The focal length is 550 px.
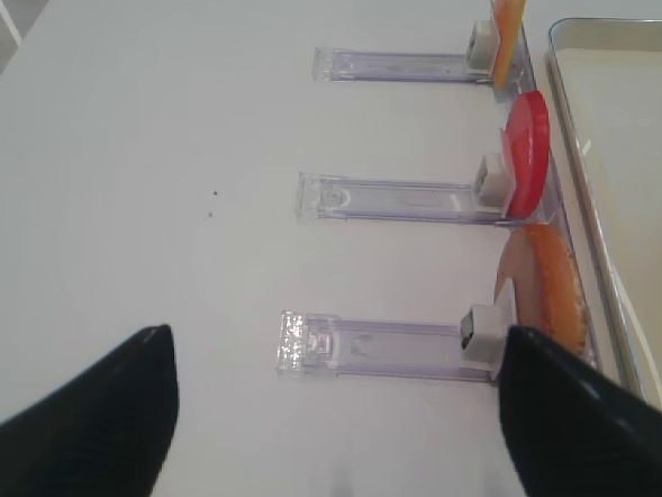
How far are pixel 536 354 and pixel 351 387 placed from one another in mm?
224

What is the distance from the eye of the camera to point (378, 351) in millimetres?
334

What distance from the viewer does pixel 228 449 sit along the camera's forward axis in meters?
0.305

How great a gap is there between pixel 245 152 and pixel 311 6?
0.201 metres

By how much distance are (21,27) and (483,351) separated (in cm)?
51.6

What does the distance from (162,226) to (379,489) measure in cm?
22.3

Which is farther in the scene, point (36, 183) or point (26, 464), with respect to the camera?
point (36, 183)

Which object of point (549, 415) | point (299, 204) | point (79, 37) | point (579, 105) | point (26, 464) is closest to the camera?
point (26, 464)

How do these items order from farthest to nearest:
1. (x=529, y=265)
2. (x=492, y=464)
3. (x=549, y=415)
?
1. (x=492, y=464)
2. (x=529, y=265)
3. (x=549, y=415)

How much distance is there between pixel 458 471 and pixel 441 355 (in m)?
0.063

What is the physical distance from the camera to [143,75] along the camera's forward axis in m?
0.481

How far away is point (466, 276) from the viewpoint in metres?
0.362

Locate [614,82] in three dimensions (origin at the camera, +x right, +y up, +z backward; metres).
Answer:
(0.240, 0.141, -0.463)

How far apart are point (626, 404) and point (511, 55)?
390 mm

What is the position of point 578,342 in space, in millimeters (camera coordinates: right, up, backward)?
(107, -41, -242)

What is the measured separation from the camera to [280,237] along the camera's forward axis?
0.382 meters

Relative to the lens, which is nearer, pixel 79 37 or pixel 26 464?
pixel 26 464

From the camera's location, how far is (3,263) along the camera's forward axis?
37.4 cm

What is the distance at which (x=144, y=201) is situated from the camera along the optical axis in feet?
1.318

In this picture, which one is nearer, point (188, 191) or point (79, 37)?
point (188, 191)

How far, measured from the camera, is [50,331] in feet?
1.133

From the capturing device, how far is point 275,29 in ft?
1.689

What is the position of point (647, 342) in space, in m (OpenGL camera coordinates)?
(0.190, -0.056, -0.336)
